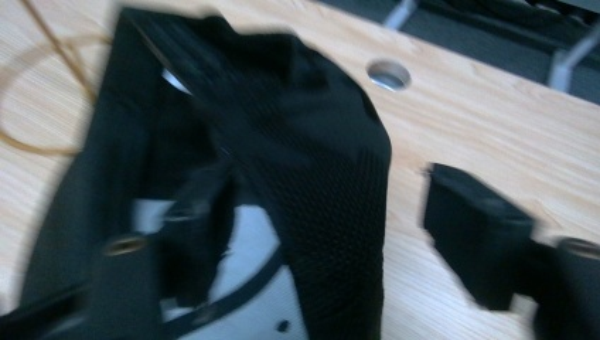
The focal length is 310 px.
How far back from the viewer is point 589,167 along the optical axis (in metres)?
0.296

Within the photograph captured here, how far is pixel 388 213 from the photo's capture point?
252 mm

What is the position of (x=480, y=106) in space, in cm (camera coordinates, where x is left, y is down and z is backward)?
(-19.6, -6.8, -33.1)

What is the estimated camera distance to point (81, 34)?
34.2 cm

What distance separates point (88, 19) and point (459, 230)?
44.5cm

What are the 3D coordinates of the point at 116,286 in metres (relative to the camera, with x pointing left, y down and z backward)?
(0.031, 0.020, -0.051)

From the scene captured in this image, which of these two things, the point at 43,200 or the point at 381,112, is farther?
the point at 381,112

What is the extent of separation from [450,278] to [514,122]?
19.8 cm

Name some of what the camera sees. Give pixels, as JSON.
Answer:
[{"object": "cap", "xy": [319, 163]}]

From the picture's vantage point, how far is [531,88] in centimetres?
35.4

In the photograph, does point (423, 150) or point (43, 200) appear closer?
point (43, 200)

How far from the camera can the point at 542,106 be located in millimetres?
338

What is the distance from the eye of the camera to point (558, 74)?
4.368 ft

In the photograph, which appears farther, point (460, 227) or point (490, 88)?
point (490, 88)

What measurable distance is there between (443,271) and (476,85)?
9.05 inches

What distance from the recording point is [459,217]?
0.078m

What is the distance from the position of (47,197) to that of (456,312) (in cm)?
31.4

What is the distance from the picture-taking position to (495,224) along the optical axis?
6.6cm
